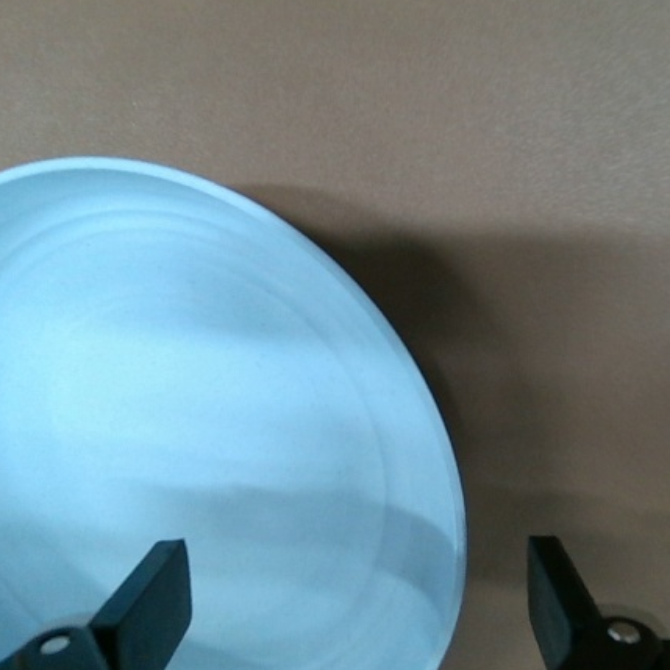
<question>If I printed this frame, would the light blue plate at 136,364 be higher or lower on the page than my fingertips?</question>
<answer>higher</answer>
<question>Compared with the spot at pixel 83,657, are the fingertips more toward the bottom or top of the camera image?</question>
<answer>top</answer>
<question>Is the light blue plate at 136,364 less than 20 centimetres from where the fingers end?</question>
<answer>yes</answer>
